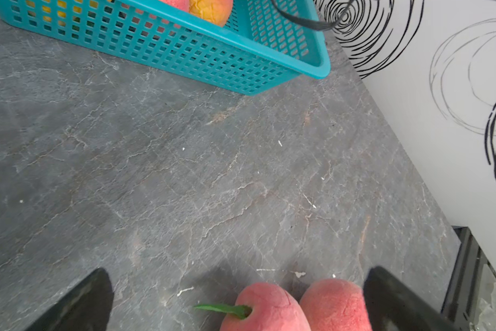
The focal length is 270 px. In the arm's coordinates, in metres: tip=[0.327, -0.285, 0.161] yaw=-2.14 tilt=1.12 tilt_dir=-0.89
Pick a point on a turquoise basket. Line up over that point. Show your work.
Turquoise basket: pixel (146, 38)
Spot straight below the gripper: (128, 295)
Gap right in the image ≈ -0.037 m (measured in the arm's xy plane; from this camera angle, the point appears right of the landing spot)
Gap up in the image ≈ 0.191 m
Image right, in the arm's axes = (cos(yaw), sin(yaw)) = (cos(-2.14), sin(-2.14)) = (-0.539, -0.842)
Image up, in the arm's axes = (-sin(yaw), cos(yaw)) = (0.842, -0.539)
Move = gap right × image right + gap up × image up = -0.037 × (-0.539, -0.842) + 0.191 × (0.842, -0.539) = (0.181, -0.072) m
New position = tip + move = (0.327, -0.285) + (0.181, -0.072) = (0.508, -0.357) m
Distance to move = √(0.181² + (-0.072)²) = 0.195 m
Already lined up (within 0.02 m)? 0.195 ≥ 0.02, so no
